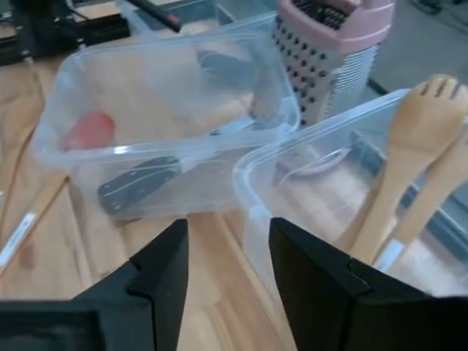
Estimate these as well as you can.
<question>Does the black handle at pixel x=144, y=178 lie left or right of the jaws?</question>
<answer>From what I can see, left.</answer>
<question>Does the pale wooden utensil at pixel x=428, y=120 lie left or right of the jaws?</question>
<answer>From what I can see, right.</answer>
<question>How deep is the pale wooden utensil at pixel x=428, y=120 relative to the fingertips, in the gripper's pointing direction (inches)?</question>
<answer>8.4 inches or so.</answer>
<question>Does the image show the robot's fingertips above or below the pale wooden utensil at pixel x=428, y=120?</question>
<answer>In the image, the robot's fingertips are below the pale wooden utensil at pixel x=428, y=120.</answer>
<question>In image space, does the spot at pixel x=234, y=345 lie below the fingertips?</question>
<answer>Yes.</answer>
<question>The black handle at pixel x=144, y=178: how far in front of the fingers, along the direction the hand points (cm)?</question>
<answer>22.1 centimetres along the approach axis.</answer>
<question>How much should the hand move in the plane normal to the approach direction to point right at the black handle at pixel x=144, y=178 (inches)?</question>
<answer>Move the gripper 2.9 inches left and 2.7 inches down.</answer>
